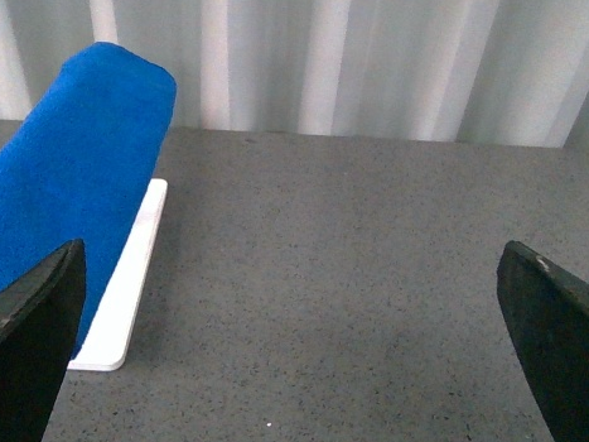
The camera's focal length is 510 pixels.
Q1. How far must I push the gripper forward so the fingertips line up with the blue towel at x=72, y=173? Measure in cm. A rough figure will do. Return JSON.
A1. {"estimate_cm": 22}

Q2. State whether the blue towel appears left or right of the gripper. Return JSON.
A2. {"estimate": "left"}

